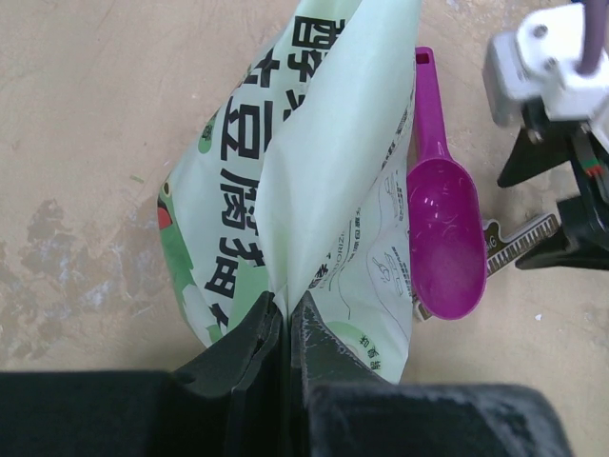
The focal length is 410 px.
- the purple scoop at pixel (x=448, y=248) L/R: Right
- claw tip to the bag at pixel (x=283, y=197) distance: 4 cm
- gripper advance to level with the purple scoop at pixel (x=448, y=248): 11 cm
